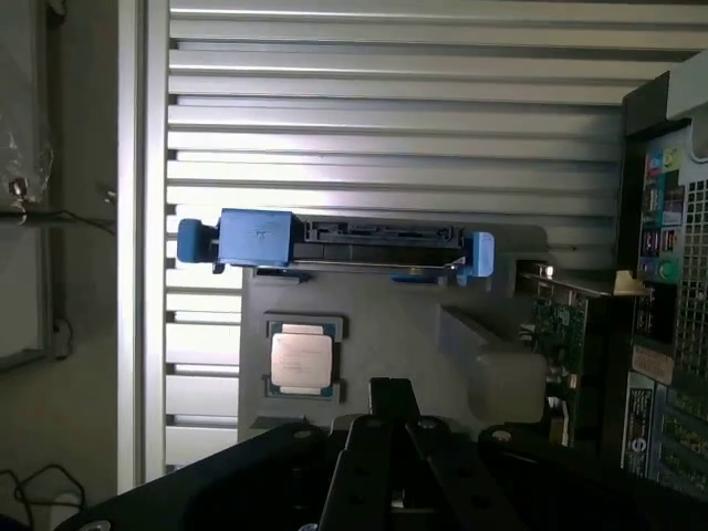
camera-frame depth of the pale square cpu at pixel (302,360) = 30.2 centimeters
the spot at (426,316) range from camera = 31.3 centimeters
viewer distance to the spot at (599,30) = 30.6 centimeters
